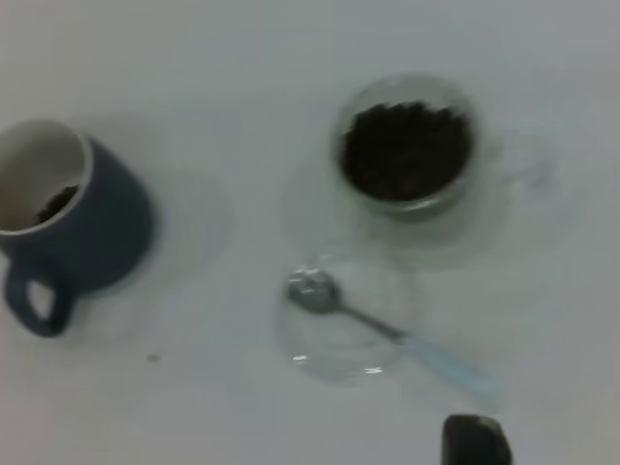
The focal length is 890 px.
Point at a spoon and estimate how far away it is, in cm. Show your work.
Pixel: (312, 289)
Edges: (291, 275), (485, 397)
Size in pixels = sqrt((485 - 291)^2 + (397 - 275)^2) = 229 px
Physical size: about 13.7 cm
Depth = focal length * physical size / size in pixels = 890 * 13.7 / 229 = 53.2 cm
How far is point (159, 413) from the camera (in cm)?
52.5
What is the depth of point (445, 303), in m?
0.518
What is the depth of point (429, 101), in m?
0.507
